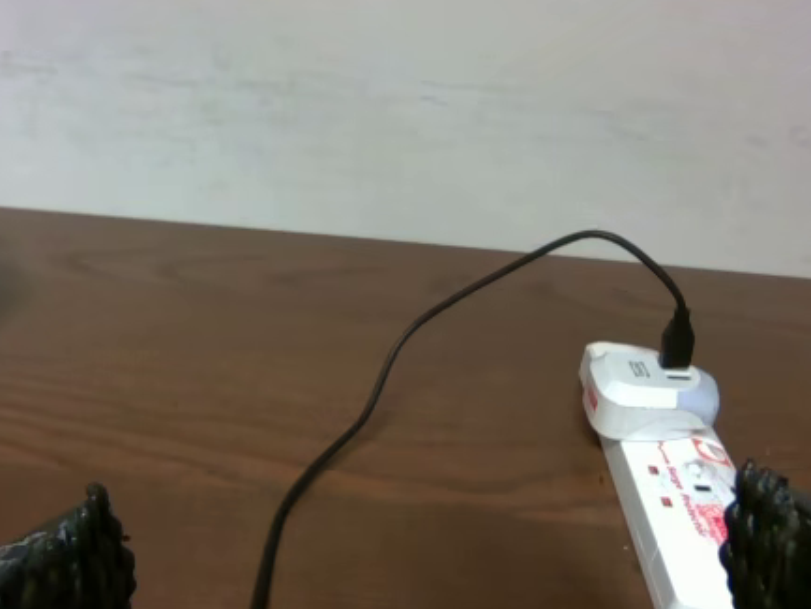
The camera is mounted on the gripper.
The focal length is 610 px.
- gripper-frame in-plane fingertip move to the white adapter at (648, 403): Right 126 millimeters and down 102 millimeters.
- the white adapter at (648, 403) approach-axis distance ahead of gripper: 208 millimeters.
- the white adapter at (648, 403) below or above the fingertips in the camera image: Above.
